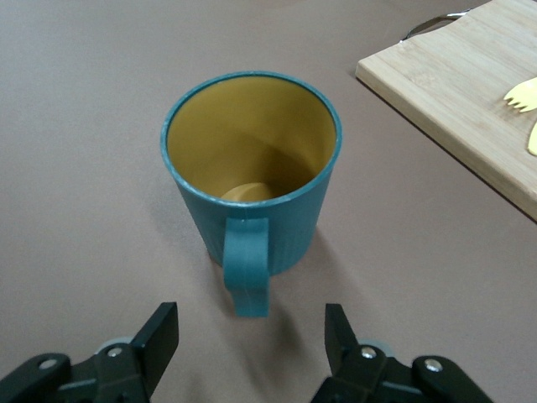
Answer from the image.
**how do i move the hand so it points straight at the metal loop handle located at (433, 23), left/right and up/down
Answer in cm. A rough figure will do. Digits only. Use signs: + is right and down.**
[19, -25]

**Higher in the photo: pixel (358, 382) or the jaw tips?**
the jaw tips

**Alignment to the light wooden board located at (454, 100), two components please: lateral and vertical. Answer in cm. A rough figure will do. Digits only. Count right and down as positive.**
[17, -14]

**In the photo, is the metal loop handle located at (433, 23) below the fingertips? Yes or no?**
no

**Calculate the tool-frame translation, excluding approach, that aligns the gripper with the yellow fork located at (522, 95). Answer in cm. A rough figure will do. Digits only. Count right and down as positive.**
[22, -15]

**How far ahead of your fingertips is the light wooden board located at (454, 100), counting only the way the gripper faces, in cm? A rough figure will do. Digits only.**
13

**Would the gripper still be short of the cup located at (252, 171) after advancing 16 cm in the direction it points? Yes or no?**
no

